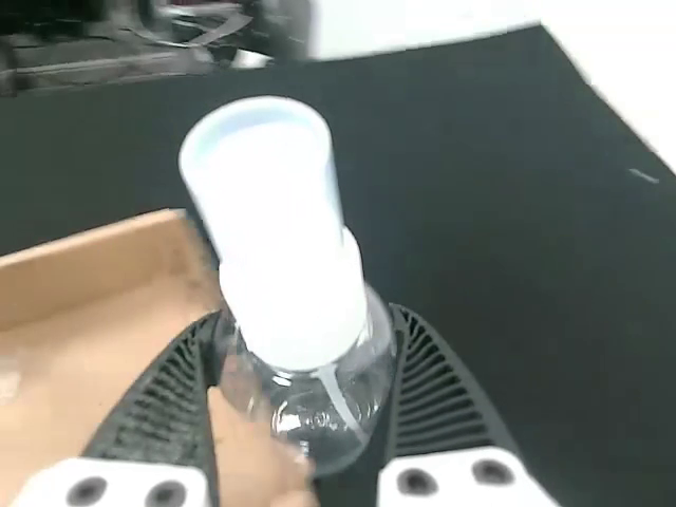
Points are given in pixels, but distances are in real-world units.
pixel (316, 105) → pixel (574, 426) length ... 254 millimeters
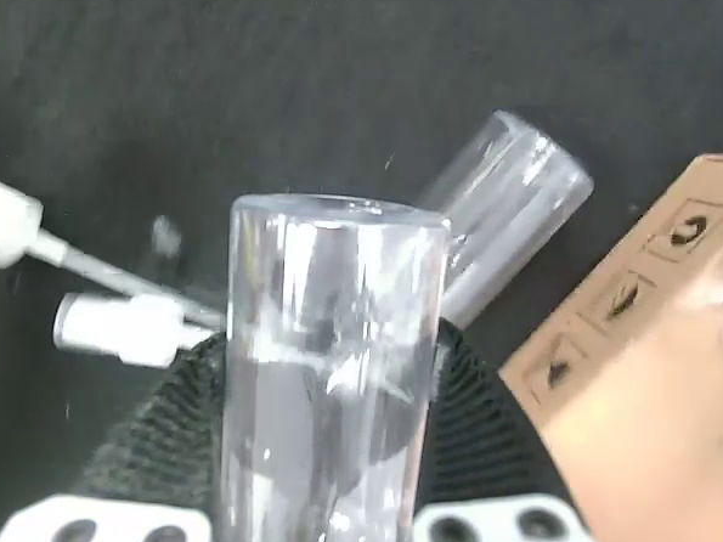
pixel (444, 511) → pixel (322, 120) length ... 146 millimeters
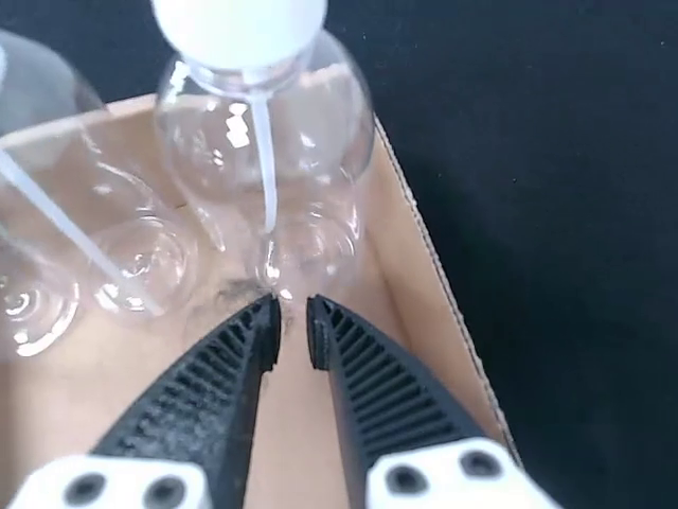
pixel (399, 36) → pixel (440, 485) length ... 175 millimeters
